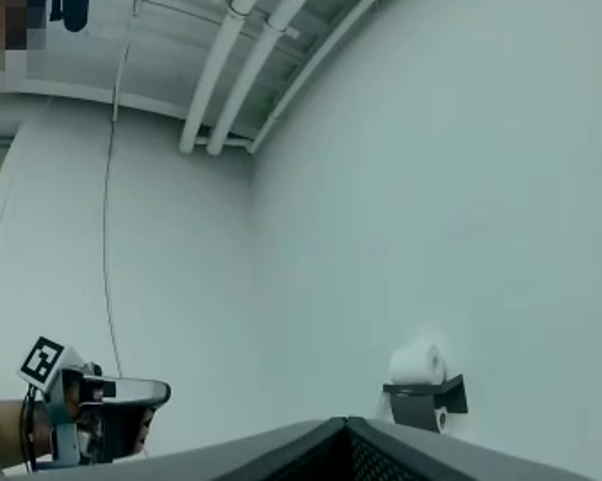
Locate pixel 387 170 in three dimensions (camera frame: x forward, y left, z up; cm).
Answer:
(81.5, -26.1, 22.6)

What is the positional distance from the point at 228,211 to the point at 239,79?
0.75 m

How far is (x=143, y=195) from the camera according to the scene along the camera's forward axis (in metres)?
1.49

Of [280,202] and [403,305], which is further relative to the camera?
[280,202]

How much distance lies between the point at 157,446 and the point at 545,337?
1.54 meters

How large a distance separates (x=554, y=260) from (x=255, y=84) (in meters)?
1.85

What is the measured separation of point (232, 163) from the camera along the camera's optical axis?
1.87m

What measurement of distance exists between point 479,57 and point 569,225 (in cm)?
50.9

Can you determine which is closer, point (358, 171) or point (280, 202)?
point (358, 171)

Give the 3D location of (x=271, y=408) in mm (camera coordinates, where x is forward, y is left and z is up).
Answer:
(1313, 194, -903)

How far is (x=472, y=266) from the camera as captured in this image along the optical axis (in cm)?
52.5

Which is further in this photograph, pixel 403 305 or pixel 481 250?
pixel 403 305

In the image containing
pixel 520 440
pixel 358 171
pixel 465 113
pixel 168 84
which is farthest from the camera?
pixel 168 84

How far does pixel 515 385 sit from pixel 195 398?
135.1 centimetres

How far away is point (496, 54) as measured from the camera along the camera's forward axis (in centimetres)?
52.4

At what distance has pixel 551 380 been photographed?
326mm

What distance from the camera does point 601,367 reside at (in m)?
0.25

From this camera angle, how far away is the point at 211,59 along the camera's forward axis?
46.57 inches

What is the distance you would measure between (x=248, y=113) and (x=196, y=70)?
16.42 inches

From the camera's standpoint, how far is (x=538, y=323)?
1.230 feet

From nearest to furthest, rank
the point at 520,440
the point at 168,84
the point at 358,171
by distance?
the point at 520,440 < the point at 358,171 < the point at 168,84

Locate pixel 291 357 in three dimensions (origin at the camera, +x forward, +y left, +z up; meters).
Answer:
(1.157, 0.058, -0.523)

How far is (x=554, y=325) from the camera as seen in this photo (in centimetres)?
34.7
